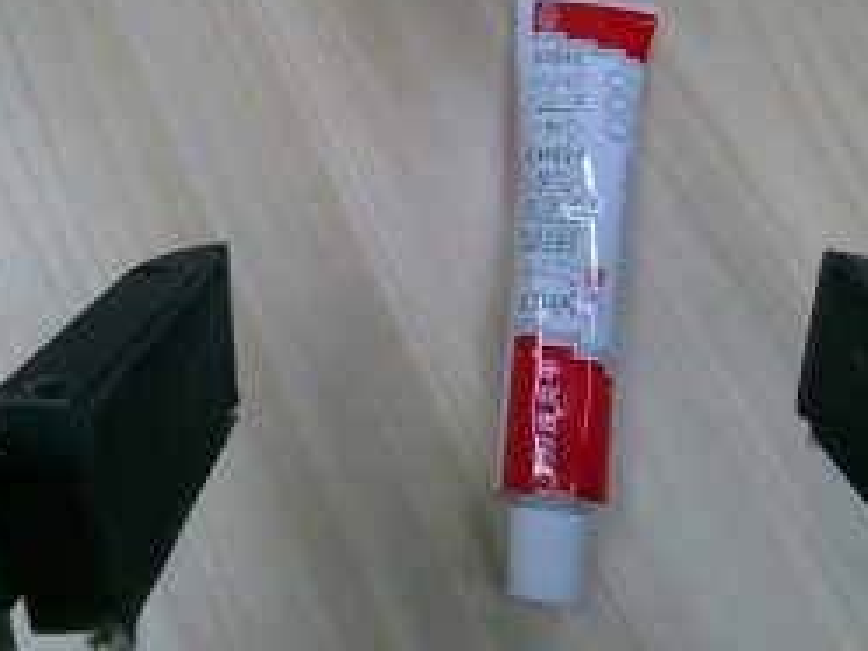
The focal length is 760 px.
lens-to-white cap distance (mm): 139
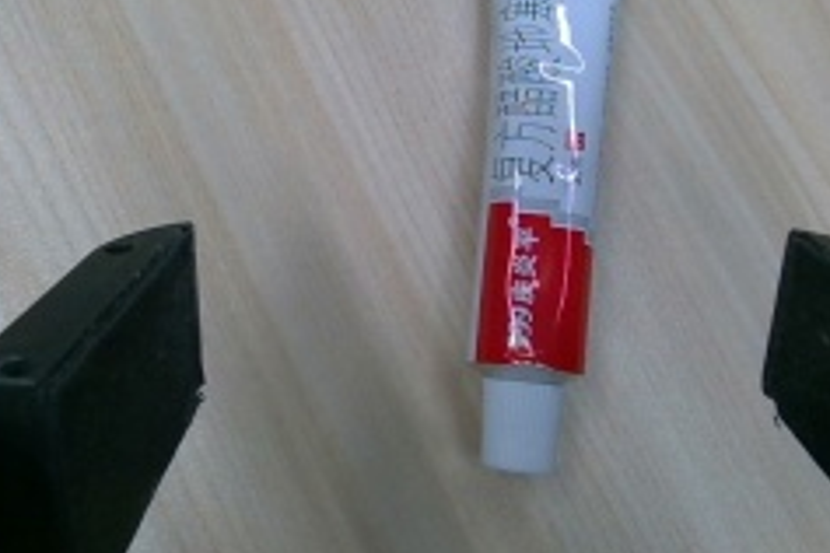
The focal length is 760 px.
lens-to-white cap distance (mm): 135
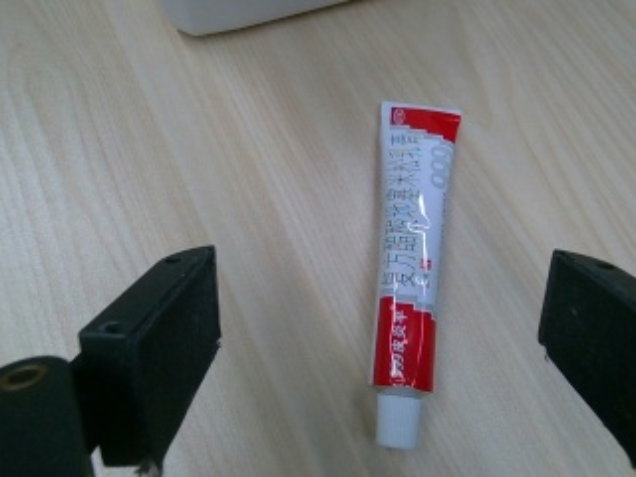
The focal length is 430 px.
lens-to-white cap distance (mm): 138
